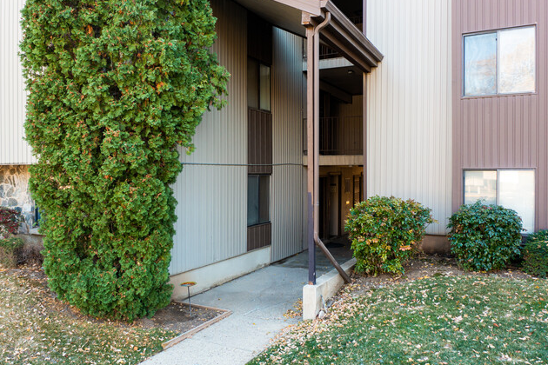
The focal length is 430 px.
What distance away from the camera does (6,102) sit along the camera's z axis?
9158 millimetres

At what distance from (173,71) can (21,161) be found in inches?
189

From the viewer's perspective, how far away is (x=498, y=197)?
8414mm

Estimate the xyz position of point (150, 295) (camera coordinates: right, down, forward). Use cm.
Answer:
(-186, 170, 646)

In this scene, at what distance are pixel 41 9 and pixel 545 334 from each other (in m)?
7.85

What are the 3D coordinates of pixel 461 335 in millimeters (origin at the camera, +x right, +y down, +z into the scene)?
(2320, 1890, 5292)

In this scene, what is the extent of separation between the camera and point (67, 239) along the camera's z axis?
624 centimetres

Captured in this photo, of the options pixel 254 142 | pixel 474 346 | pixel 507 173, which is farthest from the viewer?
pixel 254 142

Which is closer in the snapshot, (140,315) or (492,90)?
(140,315)

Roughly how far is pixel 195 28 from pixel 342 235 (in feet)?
35.4

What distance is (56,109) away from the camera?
6.15m

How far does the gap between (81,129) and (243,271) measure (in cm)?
549

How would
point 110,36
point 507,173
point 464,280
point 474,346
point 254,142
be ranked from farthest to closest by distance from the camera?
1. point 254,142
2. point 507,173
3. point 464,280
4. point 110,36
5. point 474,346

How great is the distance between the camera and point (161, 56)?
234 inches

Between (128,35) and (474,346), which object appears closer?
(474,346)

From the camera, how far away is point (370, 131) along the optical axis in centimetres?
974

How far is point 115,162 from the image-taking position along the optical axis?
5.90m

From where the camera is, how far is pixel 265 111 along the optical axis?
37.3 feet

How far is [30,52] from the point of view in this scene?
6194 mm

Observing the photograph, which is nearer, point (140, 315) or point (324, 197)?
point (140, 315)

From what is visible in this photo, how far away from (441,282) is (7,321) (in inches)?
260

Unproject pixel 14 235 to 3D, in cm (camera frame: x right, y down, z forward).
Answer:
(-565, 115, 929)

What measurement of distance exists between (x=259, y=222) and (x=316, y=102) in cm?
492
